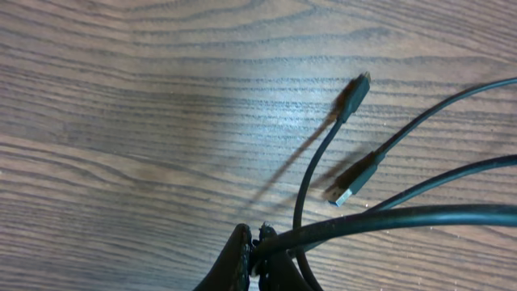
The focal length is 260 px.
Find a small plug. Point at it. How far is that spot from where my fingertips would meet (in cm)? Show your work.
Where the fingertips would meet: pixel (256, 238), depth: about 9.5 cm
Small plug: pixel (350, 181), depth: about 18.2 cm
Ahead = object depth - fingertip depth = 18.2 - 9.5 = 8.7 cm
Right of the fingertips: about 6.5 cm
Down from the fingertips: about -0.9 cm
Total distance = sqrt(ahead^2 + right^2 + down^2) = sqrt(8.7^2 + 6.5^2 + (-0.9)^2) = 10.9 cm
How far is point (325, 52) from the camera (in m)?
0.176
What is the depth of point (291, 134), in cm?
17.5
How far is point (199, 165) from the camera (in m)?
0.169
